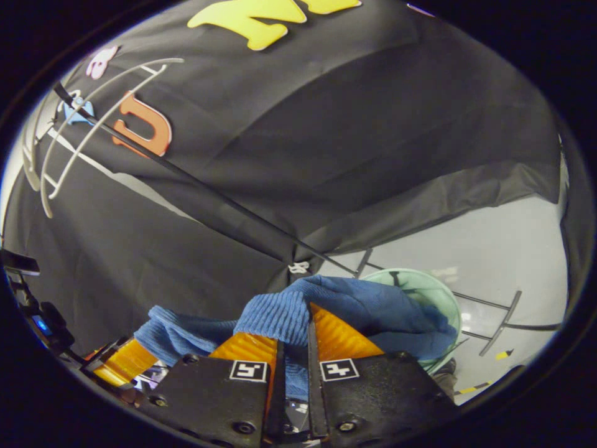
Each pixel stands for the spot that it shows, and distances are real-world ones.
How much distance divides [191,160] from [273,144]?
298mm

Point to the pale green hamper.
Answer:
[441, 292]

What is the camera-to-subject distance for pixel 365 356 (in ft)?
0.242

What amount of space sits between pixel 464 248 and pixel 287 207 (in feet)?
2.479

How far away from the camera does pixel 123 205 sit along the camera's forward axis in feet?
1.903

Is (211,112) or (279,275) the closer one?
(211,112)

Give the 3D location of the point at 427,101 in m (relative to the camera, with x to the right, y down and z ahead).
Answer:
(0.355, -0.382, 0.359)

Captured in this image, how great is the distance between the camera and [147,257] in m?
0.690

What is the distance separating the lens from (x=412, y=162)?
58.1 cm

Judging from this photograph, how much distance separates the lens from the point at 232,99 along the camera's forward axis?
40.6 centimetres

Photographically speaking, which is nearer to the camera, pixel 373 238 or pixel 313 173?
pixel 313 173

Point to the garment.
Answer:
(367, 311)

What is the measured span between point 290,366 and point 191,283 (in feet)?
3.133

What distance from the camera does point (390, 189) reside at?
27.76 inches

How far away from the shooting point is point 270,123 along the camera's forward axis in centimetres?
48.4

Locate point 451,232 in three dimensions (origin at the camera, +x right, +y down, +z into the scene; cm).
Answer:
(63.0, 3.4, 64.4)

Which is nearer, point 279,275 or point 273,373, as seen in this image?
point 273,373

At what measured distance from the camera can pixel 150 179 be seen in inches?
25.82

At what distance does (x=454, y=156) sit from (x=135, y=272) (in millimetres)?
1443
